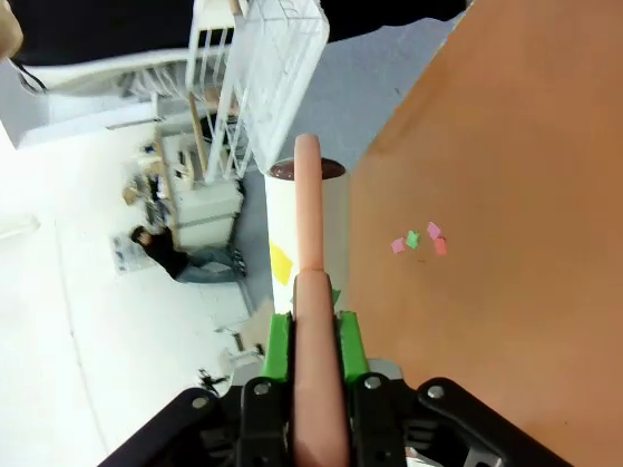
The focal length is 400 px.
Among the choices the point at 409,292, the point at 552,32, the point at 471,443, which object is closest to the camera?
the point at 471,443

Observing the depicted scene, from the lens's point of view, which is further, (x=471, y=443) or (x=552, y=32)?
(x=552, y=32)

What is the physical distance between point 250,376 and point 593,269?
0.403m

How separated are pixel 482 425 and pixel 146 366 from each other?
5517mm

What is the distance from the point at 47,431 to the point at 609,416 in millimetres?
5744

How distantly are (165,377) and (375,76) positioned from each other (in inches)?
180.23

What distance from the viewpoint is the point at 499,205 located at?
47.5 cm

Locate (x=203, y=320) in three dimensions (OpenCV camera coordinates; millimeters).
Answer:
(-1498, 1195, 5387)

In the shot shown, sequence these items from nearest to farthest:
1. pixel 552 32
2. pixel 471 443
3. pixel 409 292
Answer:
pixel 471 443 < pixel 552 32 < pixel 409 292

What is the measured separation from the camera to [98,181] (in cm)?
502.8

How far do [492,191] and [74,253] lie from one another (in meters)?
5.932

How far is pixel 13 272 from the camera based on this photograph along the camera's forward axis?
4.677 metres

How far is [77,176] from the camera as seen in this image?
15.542 ft

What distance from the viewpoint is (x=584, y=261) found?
370 millimetres

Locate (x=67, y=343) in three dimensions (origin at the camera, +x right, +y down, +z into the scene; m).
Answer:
(-3.270, 1.456, 4.595)

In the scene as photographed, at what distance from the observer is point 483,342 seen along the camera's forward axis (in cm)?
54.3

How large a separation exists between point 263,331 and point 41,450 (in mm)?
4221

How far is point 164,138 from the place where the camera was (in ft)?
15.939

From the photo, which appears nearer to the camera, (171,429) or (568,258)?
(171,429)

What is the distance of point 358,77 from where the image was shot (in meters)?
2.023

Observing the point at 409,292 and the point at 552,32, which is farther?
the point at 409,292

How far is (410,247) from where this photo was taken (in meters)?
0.673

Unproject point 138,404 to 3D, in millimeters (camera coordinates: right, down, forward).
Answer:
(-2243, 2186, 4588)
